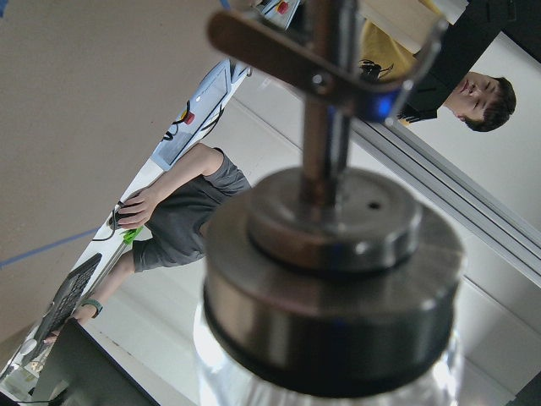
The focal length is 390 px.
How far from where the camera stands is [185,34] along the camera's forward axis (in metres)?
0.46

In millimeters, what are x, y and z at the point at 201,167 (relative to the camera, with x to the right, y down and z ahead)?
(-230, -111, 1284)

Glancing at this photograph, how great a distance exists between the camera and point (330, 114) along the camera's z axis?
13.7 cm

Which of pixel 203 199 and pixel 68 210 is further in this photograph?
pixel 203 199

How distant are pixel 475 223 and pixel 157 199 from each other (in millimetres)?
844

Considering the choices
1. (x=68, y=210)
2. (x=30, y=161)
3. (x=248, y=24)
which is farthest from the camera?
(x=68, y=210)

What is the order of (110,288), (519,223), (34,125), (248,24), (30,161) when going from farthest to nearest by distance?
(110,288) → (519,223) → (30,161) → (34,125) → (248,24)

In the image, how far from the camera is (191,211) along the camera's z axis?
1.47m

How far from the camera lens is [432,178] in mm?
595

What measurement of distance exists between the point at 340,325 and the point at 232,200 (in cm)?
7.8

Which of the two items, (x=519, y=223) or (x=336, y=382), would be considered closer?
(x=336, y=382)

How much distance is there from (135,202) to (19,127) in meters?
0.77

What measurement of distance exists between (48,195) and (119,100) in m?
0.13

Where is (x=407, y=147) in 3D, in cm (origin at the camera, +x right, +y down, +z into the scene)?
(20.8, -8.3, 59.9)

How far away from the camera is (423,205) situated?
0.599 feet

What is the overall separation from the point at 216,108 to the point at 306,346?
1.03 m

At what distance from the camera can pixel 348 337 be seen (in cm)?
12.9

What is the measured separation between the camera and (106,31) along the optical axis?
0.33 meters

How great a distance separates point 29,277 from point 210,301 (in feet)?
1.65

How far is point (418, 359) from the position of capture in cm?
14.2

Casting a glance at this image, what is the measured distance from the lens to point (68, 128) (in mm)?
382

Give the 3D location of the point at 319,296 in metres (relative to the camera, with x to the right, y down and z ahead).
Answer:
(0.016, 0.032, 0.133)

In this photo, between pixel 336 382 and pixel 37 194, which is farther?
pixel 37 194
